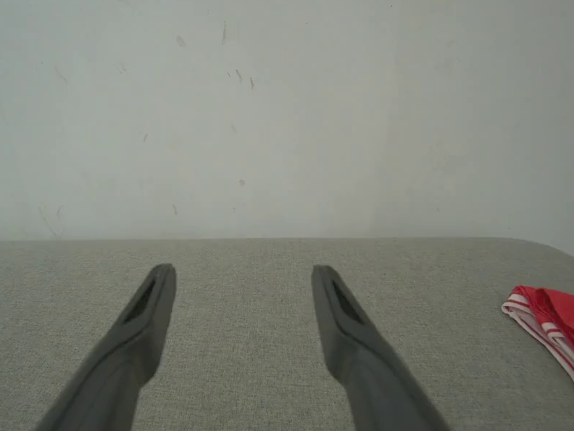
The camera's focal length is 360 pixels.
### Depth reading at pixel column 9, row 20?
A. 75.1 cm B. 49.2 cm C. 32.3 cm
B

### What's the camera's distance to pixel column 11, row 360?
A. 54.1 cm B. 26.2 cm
B

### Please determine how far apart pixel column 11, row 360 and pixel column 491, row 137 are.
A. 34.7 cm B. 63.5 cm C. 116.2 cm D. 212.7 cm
B

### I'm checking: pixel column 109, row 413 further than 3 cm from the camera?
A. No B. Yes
B

